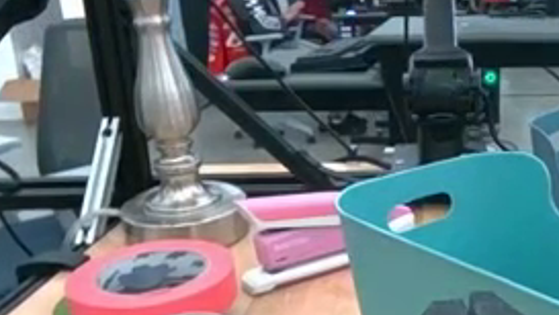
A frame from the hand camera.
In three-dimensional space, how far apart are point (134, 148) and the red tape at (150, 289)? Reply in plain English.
~0.327 metres
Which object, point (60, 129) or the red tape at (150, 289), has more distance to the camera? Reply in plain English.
Point (60, 129) is further.
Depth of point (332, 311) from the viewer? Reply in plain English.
Roughly 0.518 metres from the viewpoint.
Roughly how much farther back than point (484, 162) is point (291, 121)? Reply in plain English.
0.894 metres more distance.
